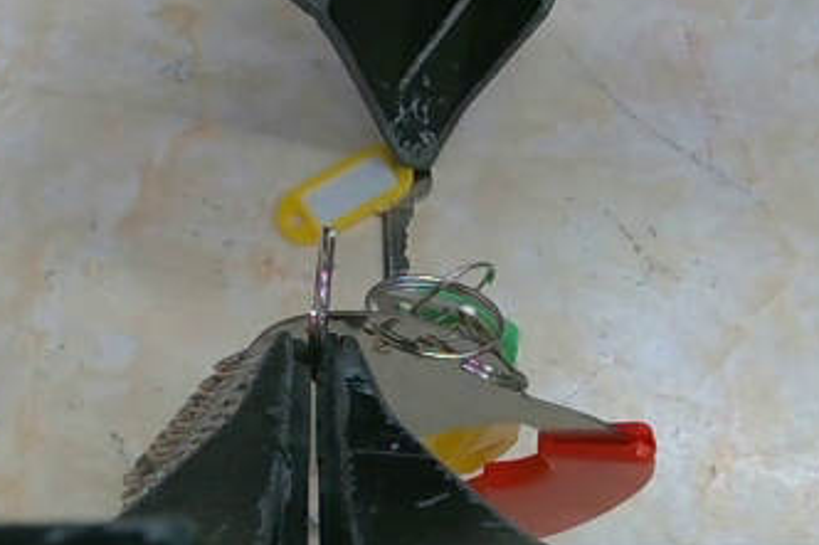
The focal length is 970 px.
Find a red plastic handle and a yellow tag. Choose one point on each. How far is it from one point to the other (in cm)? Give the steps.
Red plastic handle: pixel (578, 477), depth ≈ 17.3 cm
Yellow tag: pixel (363, 186), depth ≈ 32.1 cm
Difference in the image plane ≈ 6.8 cm
Depth difference = 32.1 − 17.3 = 14.8 cm
Total distance = √(difference in the image plane² + depth difference²) = √(6.8² + 14.8²) = 16.3 cm
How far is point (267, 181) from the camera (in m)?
0.33
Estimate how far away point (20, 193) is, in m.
0.33
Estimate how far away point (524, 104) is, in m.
0.33
